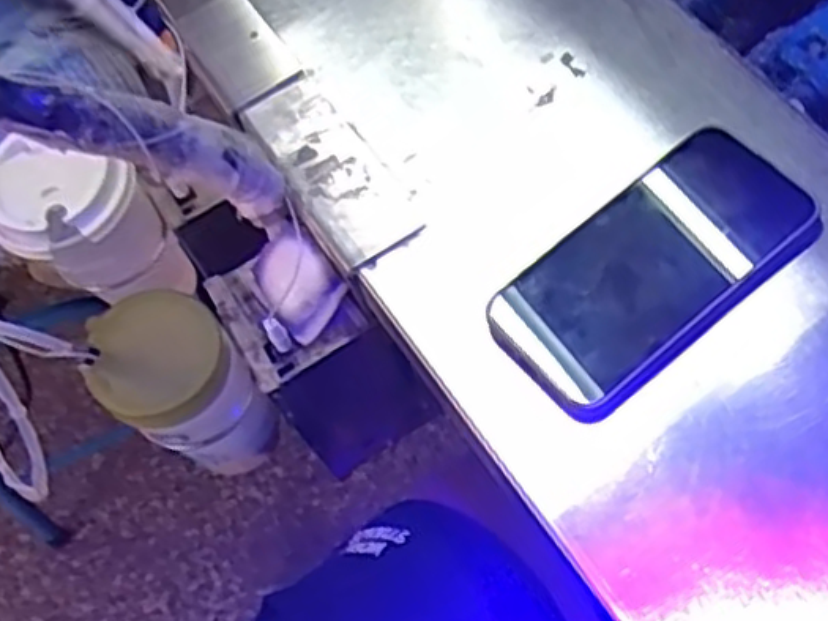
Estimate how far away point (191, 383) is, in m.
0.54
